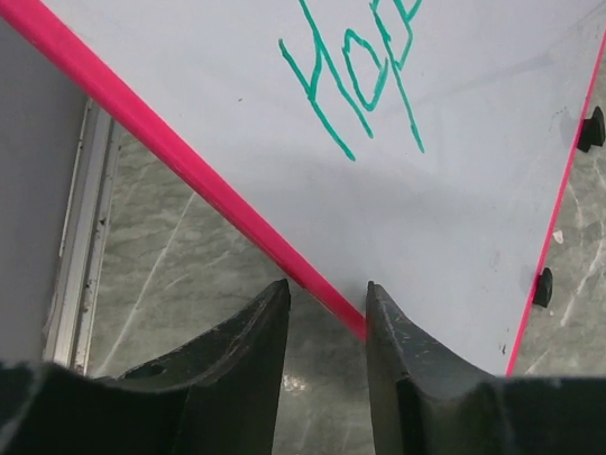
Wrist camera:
TCP approach offset of the whiteboard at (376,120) = 4.7 cm.
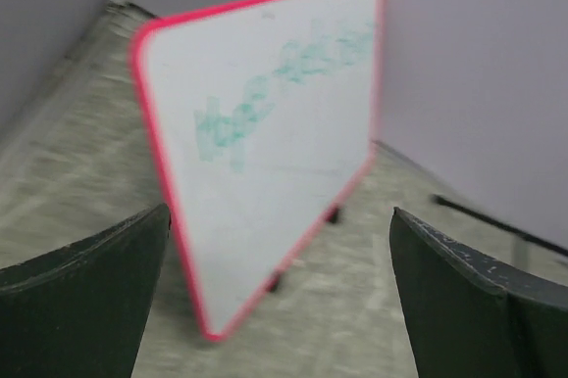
TCP approach offset of the whiteboard at (258,86) = 19.6 cm.
